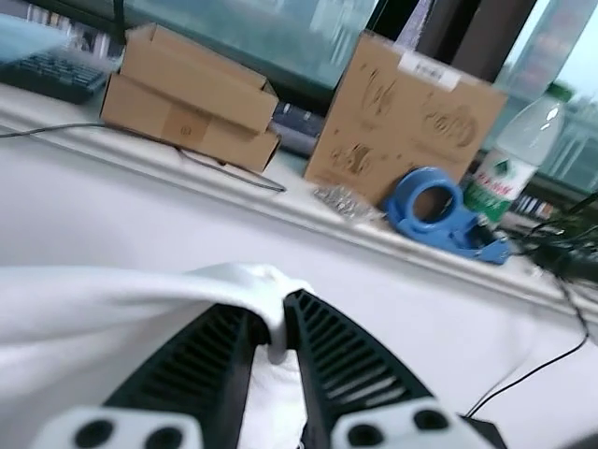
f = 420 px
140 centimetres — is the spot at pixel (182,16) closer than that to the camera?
Yes

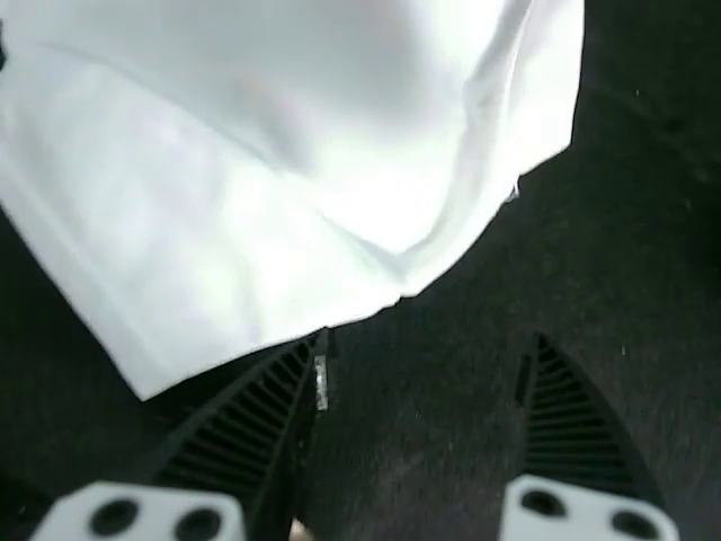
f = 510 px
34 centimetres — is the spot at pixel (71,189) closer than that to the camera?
Yes

